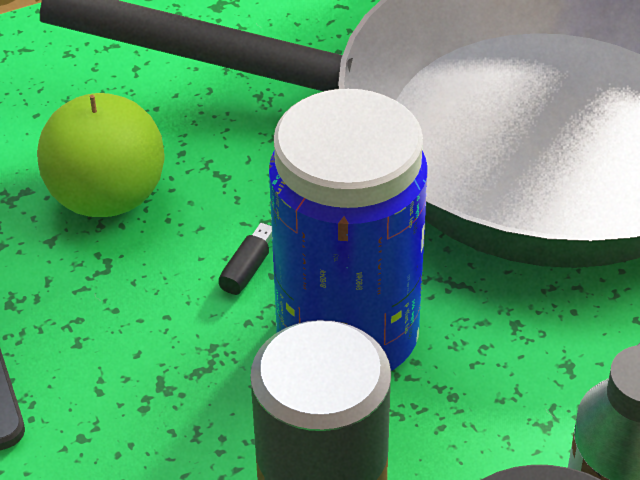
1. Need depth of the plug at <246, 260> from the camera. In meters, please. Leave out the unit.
0.792
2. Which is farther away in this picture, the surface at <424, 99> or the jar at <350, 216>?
surface at <424, 99>
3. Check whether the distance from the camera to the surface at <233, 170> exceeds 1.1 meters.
No.
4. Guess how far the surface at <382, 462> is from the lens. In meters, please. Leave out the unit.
0.610
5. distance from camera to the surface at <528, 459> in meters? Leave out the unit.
0.720
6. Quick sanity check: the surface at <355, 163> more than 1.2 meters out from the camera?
No.
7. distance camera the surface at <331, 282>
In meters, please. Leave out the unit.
0.696
